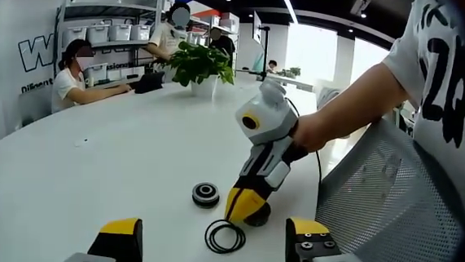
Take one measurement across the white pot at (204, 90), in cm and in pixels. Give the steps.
Actual size: about 12.8 cm
Edges: (191, 83), (215, 87)
Size in the image = sqrt((215 - 191)^2 + (87 - 83)^2) = 24 px
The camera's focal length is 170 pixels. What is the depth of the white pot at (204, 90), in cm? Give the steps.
Depth = focal length * actual size / size in the image = 170 * 12.8 / 24 = 90.7 cm
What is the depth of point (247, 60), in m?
4.969
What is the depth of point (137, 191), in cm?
26.7
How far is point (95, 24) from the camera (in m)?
1.572
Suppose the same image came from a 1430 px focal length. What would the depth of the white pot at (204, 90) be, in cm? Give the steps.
Depth = focal length * actual size / size in the image = 1430 * 12.8 / 24 = 762.7 cm
